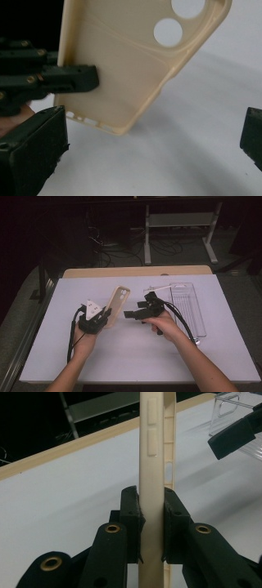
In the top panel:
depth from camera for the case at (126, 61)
Maybe 13.0 cm.
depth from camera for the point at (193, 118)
Maybe 19.9 cm.
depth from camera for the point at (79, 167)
Maybe 23.8 cm.
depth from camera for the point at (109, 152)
Maybe 22.8 cm.
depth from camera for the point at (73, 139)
Maybe 27.7 cm.
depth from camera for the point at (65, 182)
Maybe 23.4 cm.
